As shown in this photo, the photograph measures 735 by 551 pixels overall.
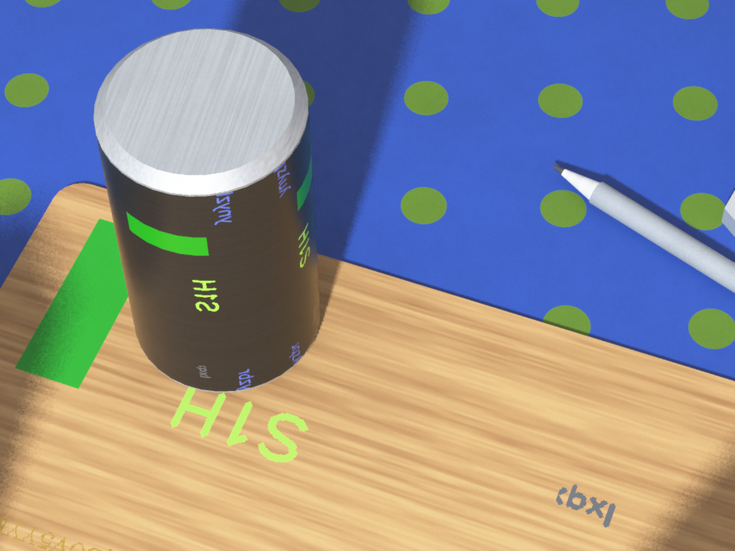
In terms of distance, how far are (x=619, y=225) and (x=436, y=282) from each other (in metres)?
0.07

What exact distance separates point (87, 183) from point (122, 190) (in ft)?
0.47

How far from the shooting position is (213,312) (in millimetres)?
634

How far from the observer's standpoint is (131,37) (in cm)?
77.7

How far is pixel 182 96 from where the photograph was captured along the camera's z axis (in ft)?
1.96

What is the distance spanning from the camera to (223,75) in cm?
60.3

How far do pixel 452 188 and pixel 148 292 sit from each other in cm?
14.5

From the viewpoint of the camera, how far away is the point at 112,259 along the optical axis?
0.71 m

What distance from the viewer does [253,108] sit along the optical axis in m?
0.59

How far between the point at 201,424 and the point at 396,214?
11.3 centimetres

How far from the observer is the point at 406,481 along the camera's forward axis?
2.165 feet

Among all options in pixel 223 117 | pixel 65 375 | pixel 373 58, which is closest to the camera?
pixel 223 117

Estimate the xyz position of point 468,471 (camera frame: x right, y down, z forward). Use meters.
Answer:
(0.034, 0.066, 0.662)

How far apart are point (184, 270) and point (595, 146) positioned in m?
0.20

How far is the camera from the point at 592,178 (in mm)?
735

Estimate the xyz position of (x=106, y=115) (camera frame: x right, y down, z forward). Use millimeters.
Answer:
(-79, -49, 594)

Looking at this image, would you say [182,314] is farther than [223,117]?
Yes

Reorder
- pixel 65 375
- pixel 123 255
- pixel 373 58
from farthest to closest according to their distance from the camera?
pixel 373 58, pixel 65 375, pixel 123 255

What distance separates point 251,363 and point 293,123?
4.13 inches

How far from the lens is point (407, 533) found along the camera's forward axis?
649mm

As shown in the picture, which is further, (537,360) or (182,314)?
(537,360)

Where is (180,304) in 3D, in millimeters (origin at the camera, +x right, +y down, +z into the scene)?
(-61, 9, 633)
